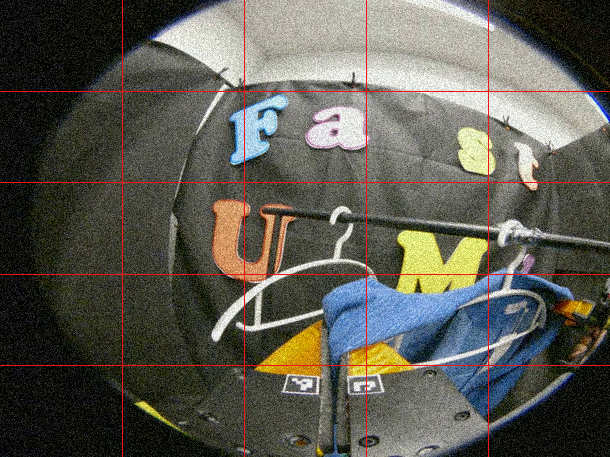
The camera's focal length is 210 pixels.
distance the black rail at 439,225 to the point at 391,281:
40.2 cm
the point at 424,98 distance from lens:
56.9 cm
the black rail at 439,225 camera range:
18.9 cm
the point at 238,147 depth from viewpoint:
67.5 cm
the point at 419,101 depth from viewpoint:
57.3 cm
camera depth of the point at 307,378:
6.4 cm
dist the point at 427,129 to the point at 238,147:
69.7 cm
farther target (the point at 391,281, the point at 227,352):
the point at 227,352
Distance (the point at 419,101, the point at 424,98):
4.3 cm
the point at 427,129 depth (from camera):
55.8 cm
